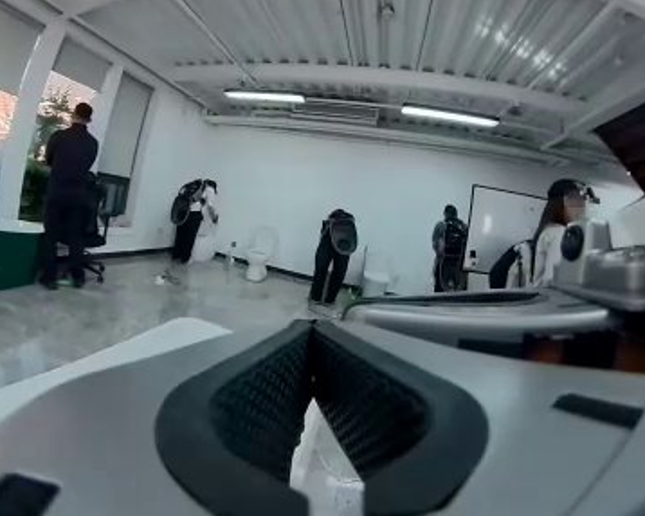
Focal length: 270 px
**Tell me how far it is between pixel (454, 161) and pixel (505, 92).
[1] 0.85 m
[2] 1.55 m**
2

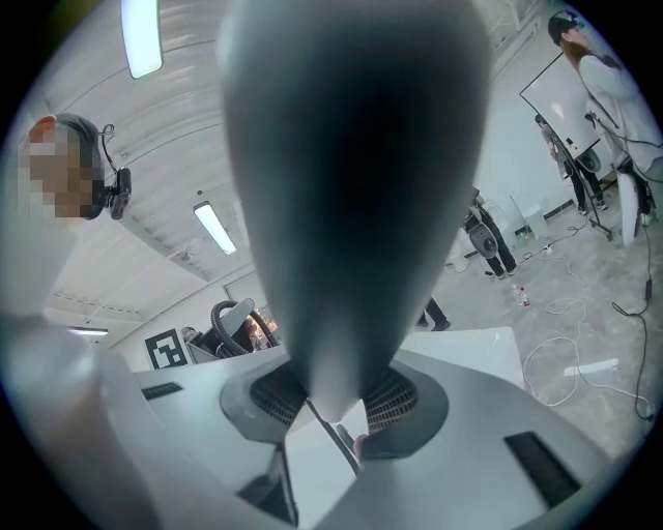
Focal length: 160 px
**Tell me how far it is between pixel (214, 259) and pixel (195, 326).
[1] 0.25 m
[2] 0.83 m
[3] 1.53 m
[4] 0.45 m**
3

